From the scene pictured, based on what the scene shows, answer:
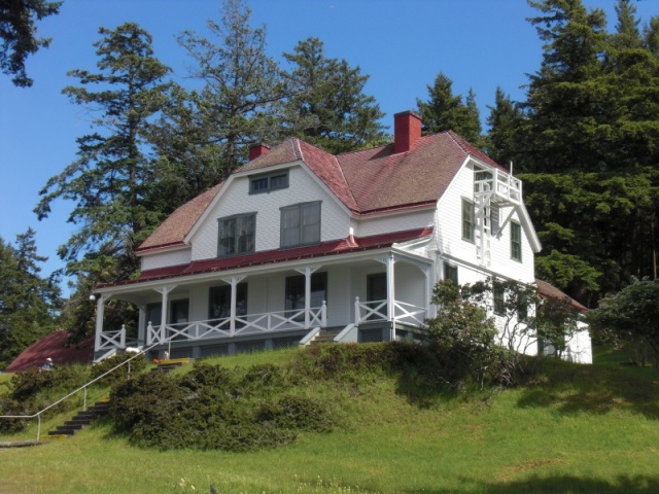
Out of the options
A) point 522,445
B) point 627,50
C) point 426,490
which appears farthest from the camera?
point 627,50

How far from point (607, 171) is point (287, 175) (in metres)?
17.2

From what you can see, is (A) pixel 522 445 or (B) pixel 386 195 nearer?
(A) pixel 522 445

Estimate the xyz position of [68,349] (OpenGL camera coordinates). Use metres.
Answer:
(-12.05, -4.73, -44.72)

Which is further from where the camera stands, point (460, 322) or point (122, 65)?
point (122, 65)

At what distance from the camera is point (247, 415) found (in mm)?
22891

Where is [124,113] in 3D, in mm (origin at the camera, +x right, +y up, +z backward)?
(-9750, 6329, -45969)

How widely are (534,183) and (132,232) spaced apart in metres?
18.1

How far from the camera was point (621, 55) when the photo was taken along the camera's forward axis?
4519 cm

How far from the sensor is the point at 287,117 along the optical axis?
50.3 metres

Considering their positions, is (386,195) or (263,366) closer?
(263,366)

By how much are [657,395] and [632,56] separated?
25.9 metres

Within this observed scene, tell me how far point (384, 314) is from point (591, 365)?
22.5 feet

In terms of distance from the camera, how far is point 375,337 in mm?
28516

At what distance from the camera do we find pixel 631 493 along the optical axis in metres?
16.7

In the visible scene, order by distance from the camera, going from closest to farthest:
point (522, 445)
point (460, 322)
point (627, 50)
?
point (522, 445)
point (460, 322)
point (627, 50)

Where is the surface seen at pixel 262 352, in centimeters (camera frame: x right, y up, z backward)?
(-199, -312, -2859)

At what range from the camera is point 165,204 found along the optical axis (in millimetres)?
45906

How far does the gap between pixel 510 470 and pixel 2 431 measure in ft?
48.4

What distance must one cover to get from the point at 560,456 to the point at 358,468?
161 inches

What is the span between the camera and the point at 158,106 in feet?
150

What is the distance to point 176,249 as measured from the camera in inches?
1455

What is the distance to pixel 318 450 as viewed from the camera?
2102 centimetres
